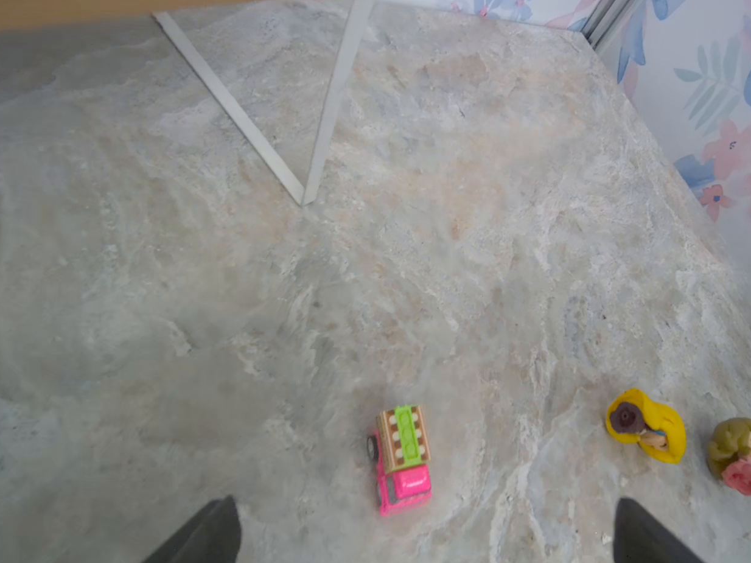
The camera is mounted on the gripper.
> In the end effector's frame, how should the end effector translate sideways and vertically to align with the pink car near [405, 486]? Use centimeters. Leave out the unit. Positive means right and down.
-0.7, 9.5
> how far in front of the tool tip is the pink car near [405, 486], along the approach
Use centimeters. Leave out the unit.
8.6
